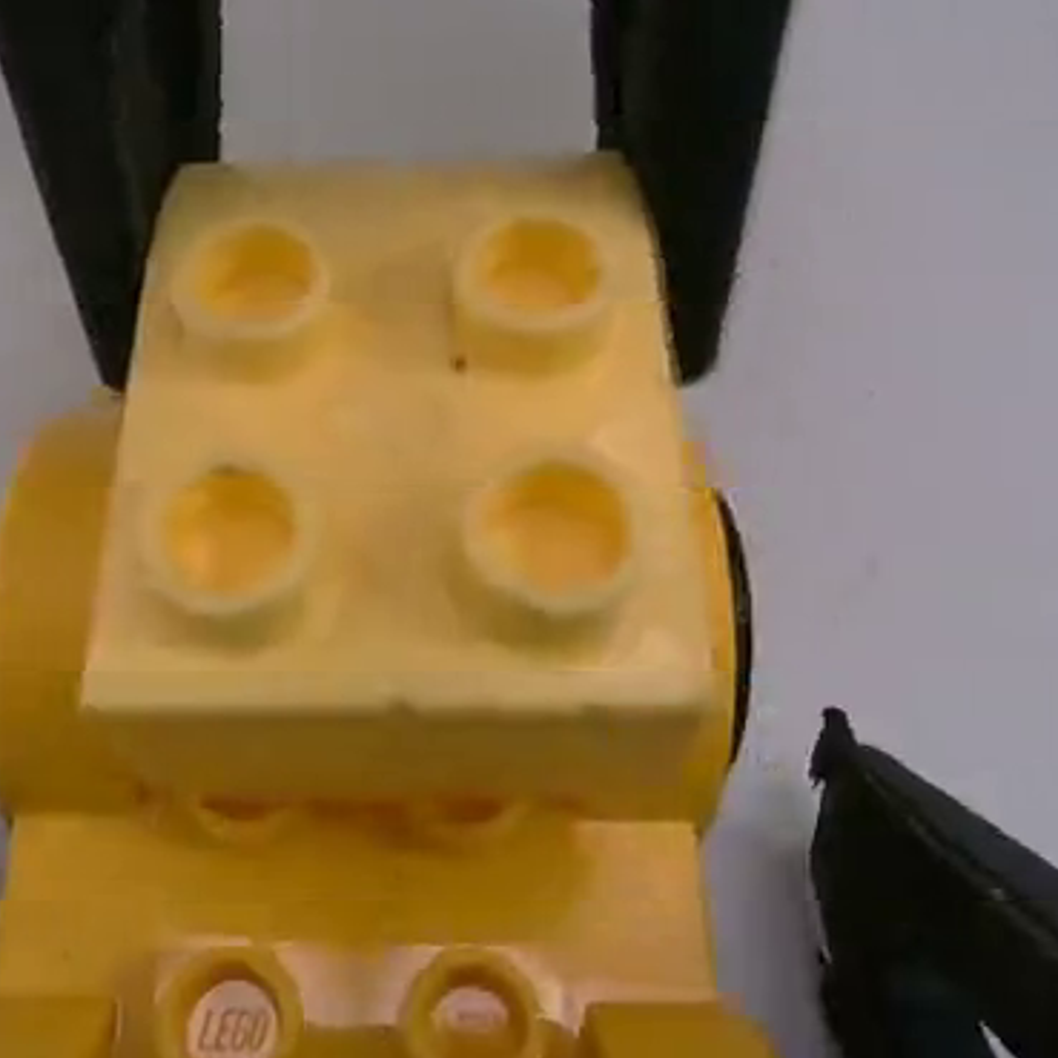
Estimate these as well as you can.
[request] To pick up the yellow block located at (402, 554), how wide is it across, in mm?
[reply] 33 mm
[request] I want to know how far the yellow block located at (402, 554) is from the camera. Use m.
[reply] 0.06 m
